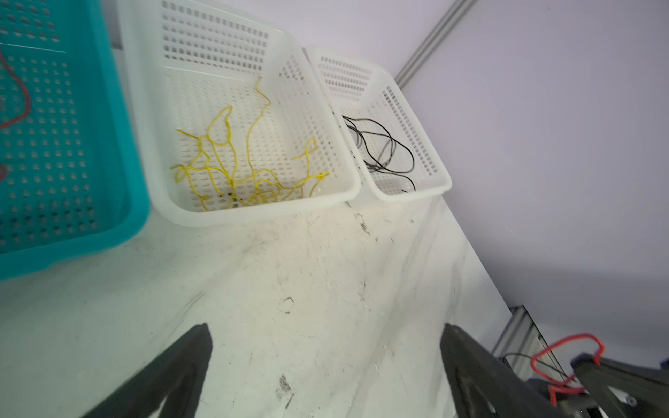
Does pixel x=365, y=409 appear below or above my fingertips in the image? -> Below.
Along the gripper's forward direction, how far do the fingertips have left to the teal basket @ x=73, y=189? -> 18.6cm.
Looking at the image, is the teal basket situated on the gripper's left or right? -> Left.
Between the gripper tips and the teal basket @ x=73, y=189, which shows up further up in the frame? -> The teal basket @ x=73, y=189.
